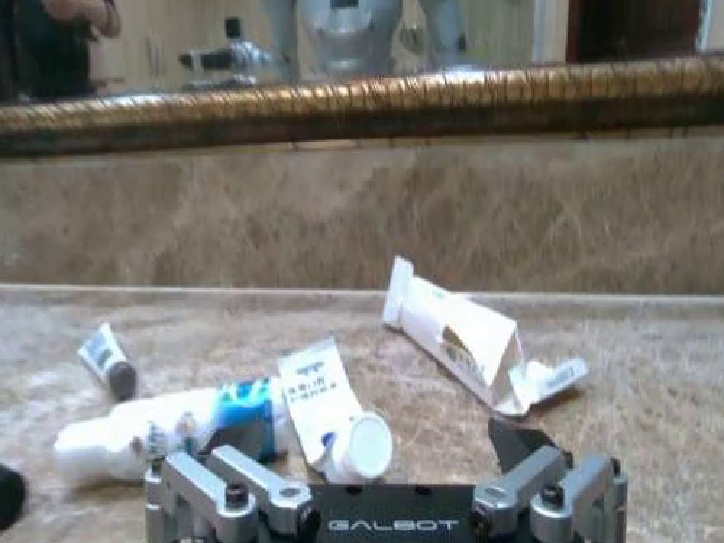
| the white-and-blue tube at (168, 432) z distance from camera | 28 cm. |
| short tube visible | Yes. |
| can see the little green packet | No. |
